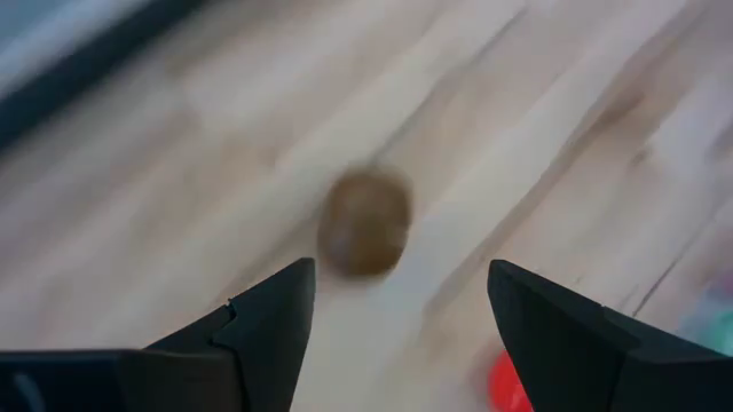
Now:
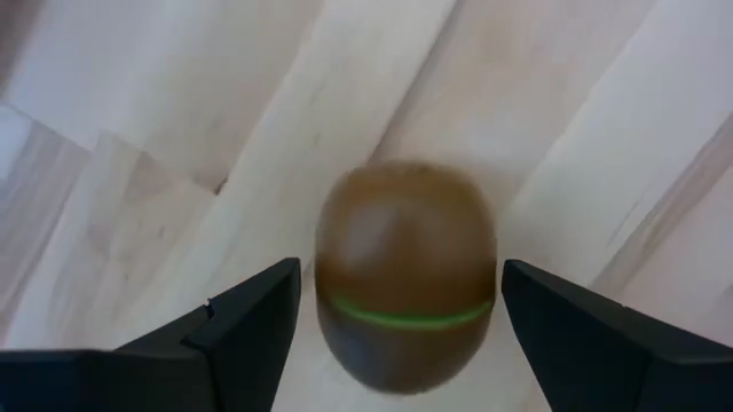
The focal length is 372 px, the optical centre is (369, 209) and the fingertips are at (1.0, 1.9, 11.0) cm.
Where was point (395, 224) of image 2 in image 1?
[361, 218]
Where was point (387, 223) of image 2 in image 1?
[357, 218]
